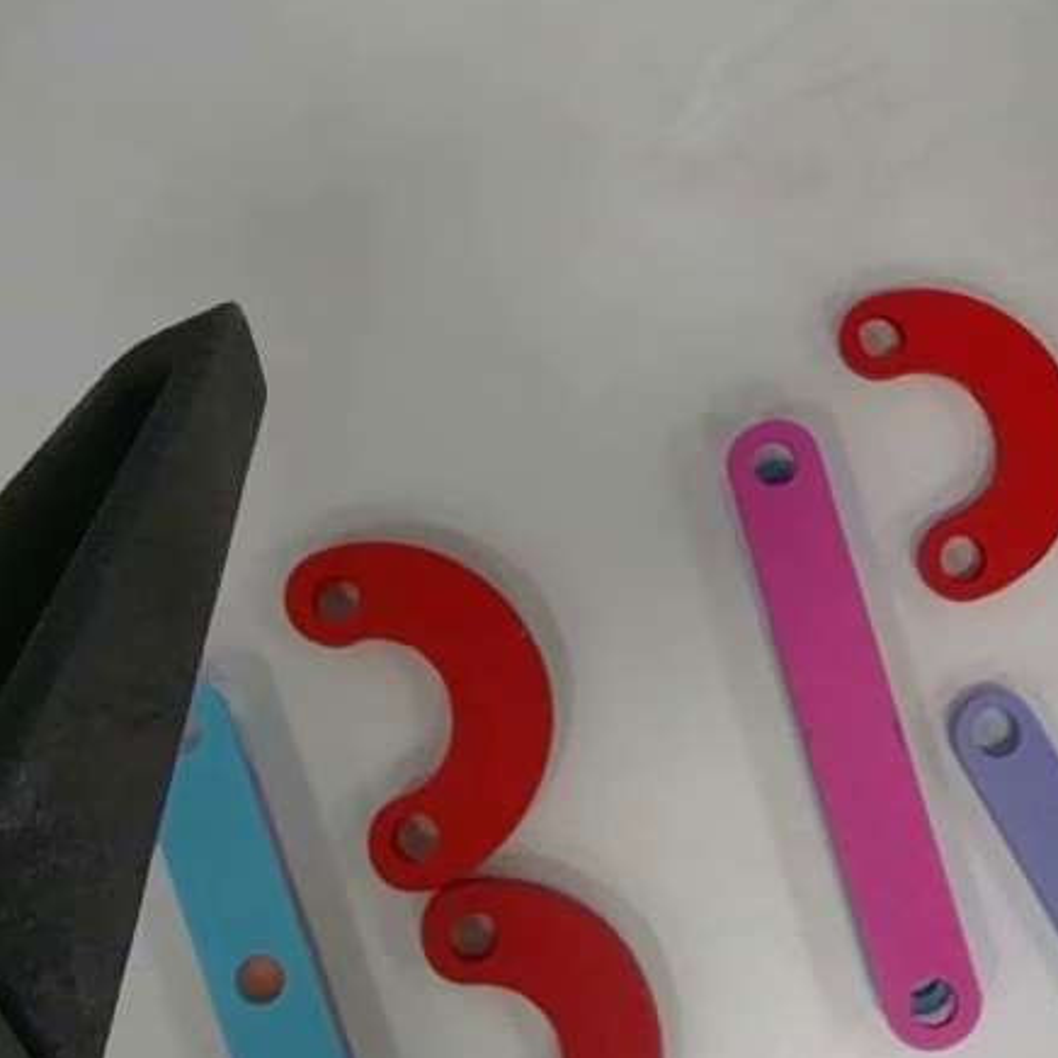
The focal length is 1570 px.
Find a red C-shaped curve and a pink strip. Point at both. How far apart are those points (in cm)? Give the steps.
Red C-shaped curve: at (391, 593), depth ≈ 32.1 cm
Pink strip: at (780, 476), depth ≈ 33.4 cm
Gap in the image plane ≈ 8.3 cm
Depth gap = 33.4 - 32.1 = 1.3 cm
Total distance = √(gap in the image plane² + depth gap²) = √(8.3² + 1.3²) = 8.4 cm
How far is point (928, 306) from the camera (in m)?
0.343
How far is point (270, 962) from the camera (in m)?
0.305
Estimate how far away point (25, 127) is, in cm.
33.9
